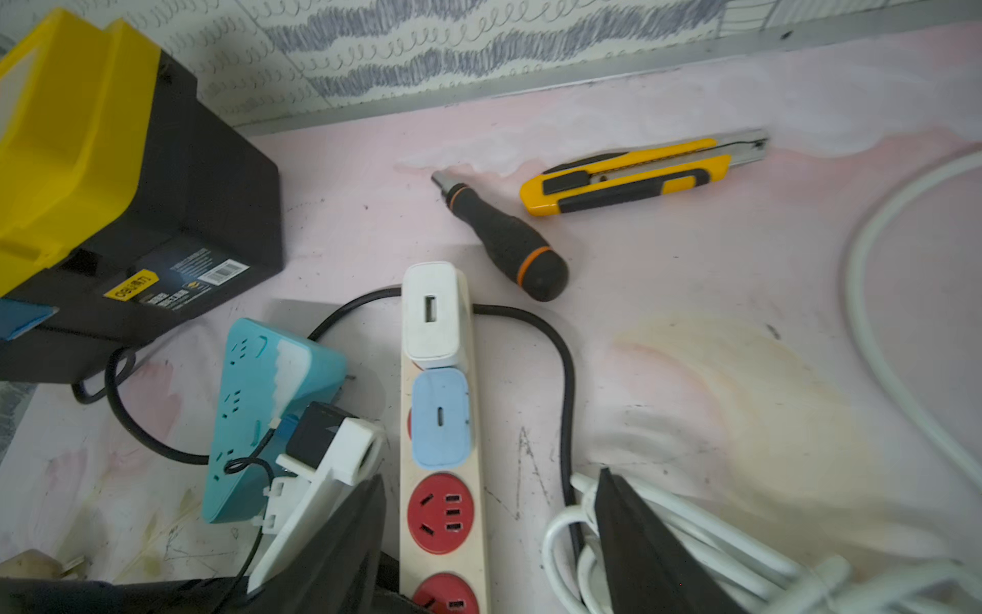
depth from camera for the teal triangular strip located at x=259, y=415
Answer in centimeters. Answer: 24.9 cm.
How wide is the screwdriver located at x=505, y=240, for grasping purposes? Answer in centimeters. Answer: 2.9 cm.
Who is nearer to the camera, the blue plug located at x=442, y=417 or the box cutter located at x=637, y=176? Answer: The blue plug.
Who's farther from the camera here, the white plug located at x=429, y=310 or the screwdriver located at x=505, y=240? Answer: The screwdriver.
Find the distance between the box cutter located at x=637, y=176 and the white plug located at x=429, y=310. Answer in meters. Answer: 0.166 m.
